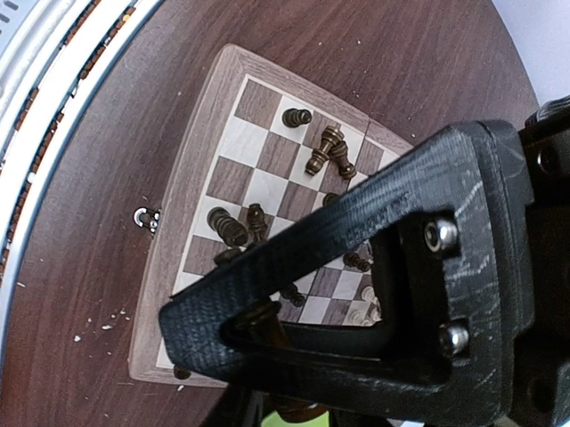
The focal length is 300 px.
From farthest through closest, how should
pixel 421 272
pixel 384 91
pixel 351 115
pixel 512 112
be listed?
1. pixel 512 112
2. pixel 384 91
3. pixel 351 115
4. pixel 421 272

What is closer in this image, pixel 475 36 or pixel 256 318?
pixel 256 318

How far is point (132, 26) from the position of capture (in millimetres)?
180

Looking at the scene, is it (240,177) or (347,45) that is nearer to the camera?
(240,177)

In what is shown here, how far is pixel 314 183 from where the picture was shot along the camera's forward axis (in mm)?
251

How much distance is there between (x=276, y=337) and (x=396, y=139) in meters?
0.258

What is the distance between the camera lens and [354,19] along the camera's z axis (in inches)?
10.34

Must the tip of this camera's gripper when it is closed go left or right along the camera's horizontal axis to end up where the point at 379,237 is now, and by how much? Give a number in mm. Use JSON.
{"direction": "right", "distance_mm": 23}

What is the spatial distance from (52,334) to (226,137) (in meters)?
0.231

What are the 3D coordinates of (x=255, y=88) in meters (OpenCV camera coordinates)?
(-0.025, -0.091, 0.211)

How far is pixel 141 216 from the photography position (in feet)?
0.712

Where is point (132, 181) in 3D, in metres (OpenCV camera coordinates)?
(-0.120, -0.023, 0.209)

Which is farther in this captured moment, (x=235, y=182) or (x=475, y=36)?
(x=475, y=36)

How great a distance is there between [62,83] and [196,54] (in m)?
0.108

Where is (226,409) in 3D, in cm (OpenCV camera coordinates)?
(-1.6, 5.0, 6.3)

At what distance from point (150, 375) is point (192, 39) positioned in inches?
11.17

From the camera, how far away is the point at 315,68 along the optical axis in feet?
0.841

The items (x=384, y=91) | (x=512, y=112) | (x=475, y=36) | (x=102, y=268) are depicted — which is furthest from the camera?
(x=512, y=112)

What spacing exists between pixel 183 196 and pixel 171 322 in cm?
15.6

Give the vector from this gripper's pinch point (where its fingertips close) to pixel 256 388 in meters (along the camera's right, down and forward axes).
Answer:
(-0.009, -0.015, -0.032)

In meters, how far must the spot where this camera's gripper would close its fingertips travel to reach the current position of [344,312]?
0.221

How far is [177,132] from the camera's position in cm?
21.7

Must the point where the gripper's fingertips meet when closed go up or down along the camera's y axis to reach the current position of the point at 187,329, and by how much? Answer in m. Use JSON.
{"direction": "up", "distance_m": 0.028}

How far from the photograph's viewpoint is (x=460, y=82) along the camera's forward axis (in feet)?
1.162

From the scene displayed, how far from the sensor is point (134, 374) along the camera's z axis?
0.695ft

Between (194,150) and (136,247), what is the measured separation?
92mm

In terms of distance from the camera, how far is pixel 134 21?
18.0 cm
